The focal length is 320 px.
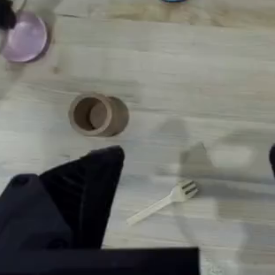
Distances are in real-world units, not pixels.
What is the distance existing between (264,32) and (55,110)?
1.090 feet

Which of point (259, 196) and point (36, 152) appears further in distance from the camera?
point (36, 152)

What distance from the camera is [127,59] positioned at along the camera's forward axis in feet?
1.606

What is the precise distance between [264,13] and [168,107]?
7.82 inches

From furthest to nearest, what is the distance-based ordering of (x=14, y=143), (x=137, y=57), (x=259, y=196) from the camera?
(x=14, y=143)
(x=137, y=57)
(x=259, y=196)

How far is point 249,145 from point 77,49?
29.4 centimetres

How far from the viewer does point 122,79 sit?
1.609 feet

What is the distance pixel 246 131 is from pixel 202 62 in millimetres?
121

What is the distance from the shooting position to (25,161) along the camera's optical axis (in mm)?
518

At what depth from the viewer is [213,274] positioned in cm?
45.5

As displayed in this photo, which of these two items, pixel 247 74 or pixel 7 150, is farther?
pixel 7 150

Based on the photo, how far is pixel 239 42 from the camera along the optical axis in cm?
45.5

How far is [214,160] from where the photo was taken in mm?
458

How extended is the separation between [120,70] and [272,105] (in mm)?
230

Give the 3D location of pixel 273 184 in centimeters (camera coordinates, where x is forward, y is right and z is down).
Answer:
(43.9, 19.4, 6.8)

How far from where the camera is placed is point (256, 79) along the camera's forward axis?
1.471 ft

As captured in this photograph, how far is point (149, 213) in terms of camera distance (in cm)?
47.5

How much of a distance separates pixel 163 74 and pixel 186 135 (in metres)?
0.097

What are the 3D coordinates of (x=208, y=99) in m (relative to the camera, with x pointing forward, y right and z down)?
(0.463, 0.103, -0.056)

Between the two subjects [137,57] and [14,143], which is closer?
[137,57]

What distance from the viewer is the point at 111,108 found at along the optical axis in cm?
43.2

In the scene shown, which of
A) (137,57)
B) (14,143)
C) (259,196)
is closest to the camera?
(259,196)

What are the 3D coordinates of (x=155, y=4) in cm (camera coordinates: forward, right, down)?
(48.3, 2.7, -19.9)
